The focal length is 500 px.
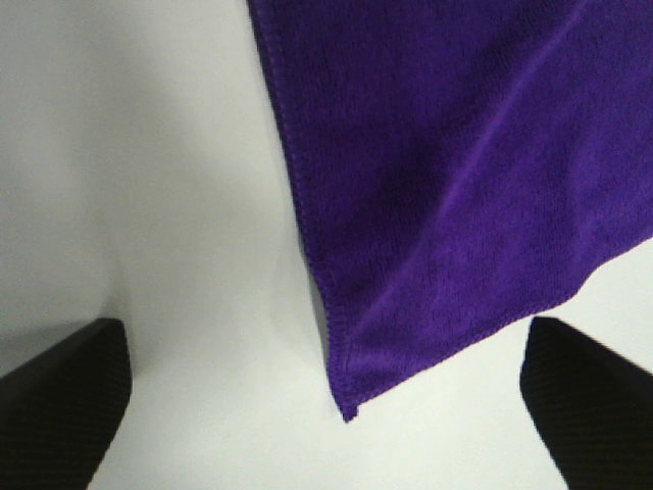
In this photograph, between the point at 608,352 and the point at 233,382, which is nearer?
the point at 608,352

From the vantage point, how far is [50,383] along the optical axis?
0.293 feet

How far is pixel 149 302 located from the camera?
11.6 cm

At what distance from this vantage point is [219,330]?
5.00 inches

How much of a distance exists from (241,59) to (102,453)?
9.0 centimetres

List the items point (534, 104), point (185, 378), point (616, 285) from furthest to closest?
point (616, 285) → point (534, 104) → point (185, 378)

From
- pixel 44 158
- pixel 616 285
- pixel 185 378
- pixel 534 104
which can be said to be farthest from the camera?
pixel 616 285

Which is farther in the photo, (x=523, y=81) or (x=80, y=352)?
(x=523, y=81)

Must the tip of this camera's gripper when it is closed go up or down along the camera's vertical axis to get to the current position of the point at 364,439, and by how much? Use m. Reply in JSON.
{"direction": "down", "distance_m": 0.039}

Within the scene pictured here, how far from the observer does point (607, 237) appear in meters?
0.196

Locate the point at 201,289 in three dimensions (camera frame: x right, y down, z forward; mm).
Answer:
(-30, 16, 121)

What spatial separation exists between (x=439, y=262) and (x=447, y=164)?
0.108 ft

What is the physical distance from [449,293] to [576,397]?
67 mm

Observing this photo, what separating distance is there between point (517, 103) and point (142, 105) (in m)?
0.110

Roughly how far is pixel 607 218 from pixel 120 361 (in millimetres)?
175

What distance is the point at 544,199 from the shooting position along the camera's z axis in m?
0.171

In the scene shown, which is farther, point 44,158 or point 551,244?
point 551,244

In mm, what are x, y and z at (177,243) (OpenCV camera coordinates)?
(-34, 5, 115)

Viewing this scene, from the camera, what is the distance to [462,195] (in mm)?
156

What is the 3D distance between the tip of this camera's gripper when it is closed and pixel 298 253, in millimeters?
27

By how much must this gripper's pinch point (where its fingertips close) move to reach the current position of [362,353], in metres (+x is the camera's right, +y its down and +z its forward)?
(0.012, 0.008, 0.031)

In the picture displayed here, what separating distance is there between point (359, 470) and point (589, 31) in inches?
6.26

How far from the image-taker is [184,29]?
0.335 ft

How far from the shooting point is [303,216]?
0.131m

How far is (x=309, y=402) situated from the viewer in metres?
0.149

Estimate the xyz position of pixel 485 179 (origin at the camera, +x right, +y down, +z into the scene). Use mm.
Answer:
(50, -14, 159)

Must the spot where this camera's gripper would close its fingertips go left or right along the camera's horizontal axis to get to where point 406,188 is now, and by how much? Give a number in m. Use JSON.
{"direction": "right", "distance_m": 0.023}
